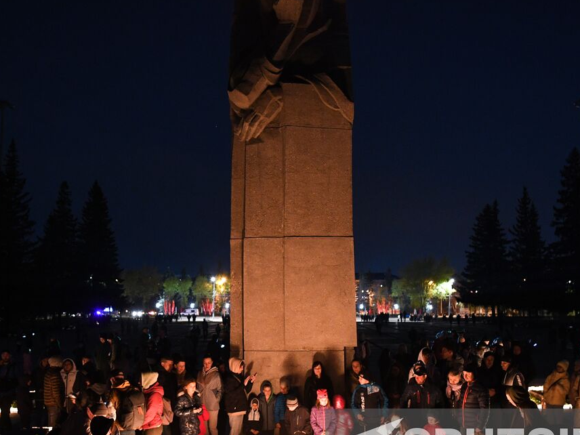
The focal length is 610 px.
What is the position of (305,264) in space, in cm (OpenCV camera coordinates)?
(26, 81, 1051)

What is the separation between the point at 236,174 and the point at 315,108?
6.57 feet

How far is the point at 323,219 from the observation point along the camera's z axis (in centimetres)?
1064

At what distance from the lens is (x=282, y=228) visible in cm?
1059

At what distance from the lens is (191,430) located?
8.63m

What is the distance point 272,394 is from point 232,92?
17.2ft

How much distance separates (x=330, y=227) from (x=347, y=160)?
125 cm

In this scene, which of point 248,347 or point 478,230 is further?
point 478,230

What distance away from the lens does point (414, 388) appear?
322 inches

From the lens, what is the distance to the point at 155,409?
8171mm

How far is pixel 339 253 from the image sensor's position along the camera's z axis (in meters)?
10.6

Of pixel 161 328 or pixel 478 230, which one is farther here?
pixel 478 230

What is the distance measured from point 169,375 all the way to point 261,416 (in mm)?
1894

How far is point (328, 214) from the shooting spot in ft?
35.0

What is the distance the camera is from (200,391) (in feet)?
30.0

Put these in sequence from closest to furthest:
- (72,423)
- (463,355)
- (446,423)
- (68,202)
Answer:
(72,423) < (446,423) < (463,355) < (68,202)

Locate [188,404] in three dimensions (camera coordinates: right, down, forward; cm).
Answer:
(-146, 269, 868)

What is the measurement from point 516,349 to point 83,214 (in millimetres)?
68228

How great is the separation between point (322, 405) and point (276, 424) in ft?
3.44

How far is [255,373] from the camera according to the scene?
10285 millimetres

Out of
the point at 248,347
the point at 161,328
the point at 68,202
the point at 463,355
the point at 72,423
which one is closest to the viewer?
the point at 72,423

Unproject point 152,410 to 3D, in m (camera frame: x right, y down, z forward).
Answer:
(-1.85, 2.59, 8.15)
